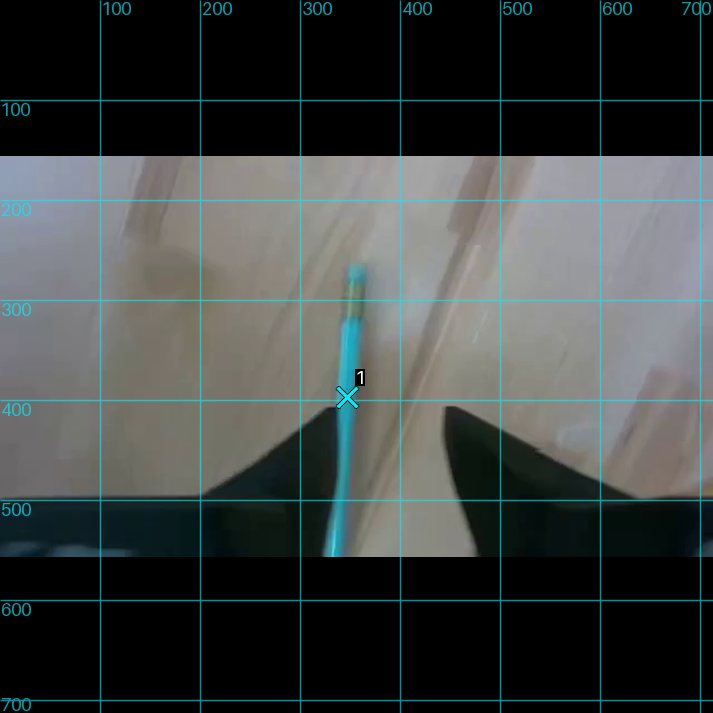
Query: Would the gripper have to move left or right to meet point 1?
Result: left
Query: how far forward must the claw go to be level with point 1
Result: 3.1cm
